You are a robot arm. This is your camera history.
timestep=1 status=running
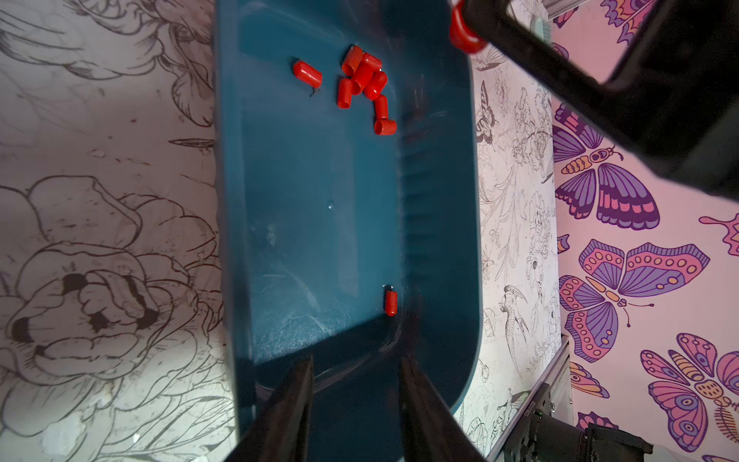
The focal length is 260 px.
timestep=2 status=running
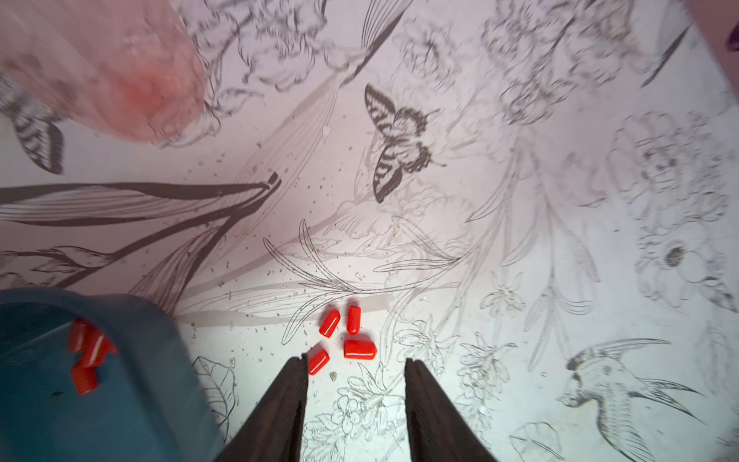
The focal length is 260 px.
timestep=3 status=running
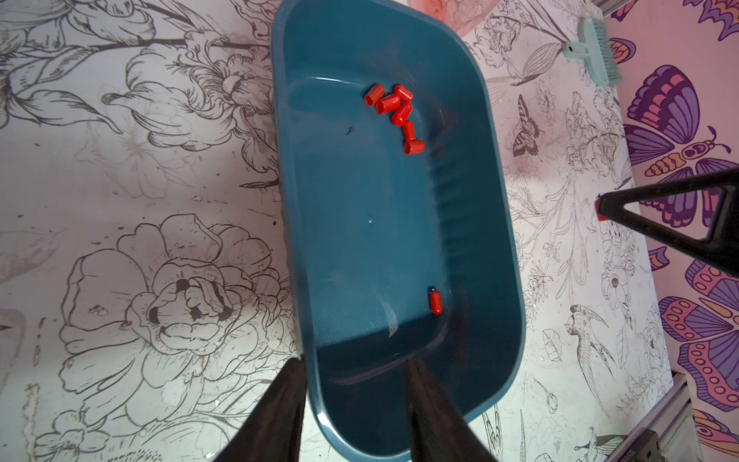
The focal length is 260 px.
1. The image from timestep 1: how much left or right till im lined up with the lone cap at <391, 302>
2.8 cm right
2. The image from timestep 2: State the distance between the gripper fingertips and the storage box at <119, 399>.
16.7 cm
